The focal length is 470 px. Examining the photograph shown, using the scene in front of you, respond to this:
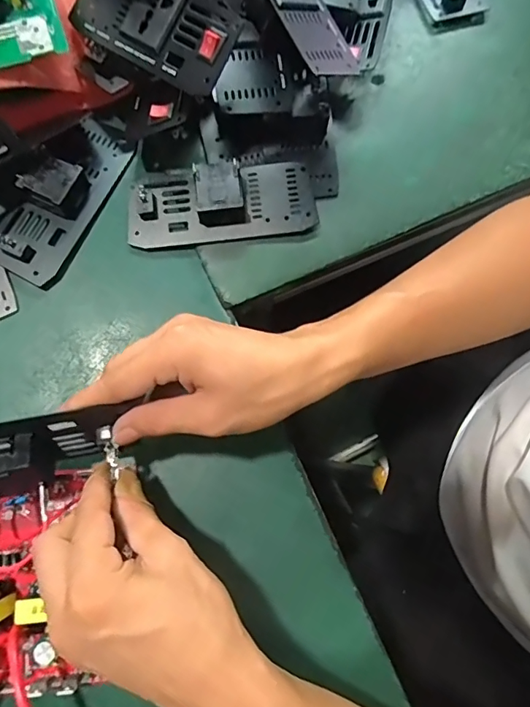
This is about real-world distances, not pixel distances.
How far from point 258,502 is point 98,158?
11.43 inches

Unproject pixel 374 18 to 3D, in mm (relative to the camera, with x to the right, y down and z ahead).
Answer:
(86, -261, 368)

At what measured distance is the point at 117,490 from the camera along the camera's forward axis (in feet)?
0.89

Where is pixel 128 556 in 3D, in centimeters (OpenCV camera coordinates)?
(-7.2, 10.7, 24.8)

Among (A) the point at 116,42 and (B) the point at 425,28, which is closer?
(A) the point at 116,42

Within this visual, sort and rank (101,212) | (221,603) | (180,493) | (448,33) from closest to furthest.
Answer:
(221,603) < (180,493) < (101,212) < (448,33)

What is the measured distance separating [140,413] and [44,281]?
0.484 feet

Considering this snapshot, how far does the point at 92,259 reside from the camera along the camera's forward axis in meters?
0.36

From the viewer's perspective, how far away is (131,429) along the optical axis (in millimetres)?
269

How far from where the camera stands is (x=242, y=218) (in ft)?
1.17

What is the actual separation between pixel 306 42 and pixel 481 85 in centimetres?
17.4

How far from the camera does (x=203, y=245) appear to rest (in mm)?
358

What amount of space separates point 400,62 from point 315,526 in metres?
0.38

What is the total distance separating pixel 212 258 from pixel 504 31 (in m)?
0.33

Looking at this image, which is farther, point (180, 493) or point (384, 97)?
point (384, 97)

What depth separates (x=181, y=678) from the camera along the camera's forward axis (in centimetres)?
21.5

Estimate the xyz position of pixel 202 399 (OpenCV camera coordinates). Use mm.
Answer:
(-34, 25, 254)

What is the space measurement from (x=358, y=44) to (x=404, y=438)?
1.348ft

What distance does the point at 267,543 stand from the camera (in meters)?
0.32

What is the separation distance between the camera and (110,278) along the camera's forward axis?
14.01 inches

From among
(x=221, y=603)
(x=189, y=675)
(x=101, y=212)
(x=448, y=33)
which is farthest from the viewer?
(x=448, y=33)

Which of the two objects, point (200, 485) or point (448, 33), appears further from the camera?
point (448, 33)

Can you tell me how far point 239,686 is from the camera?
0.22m
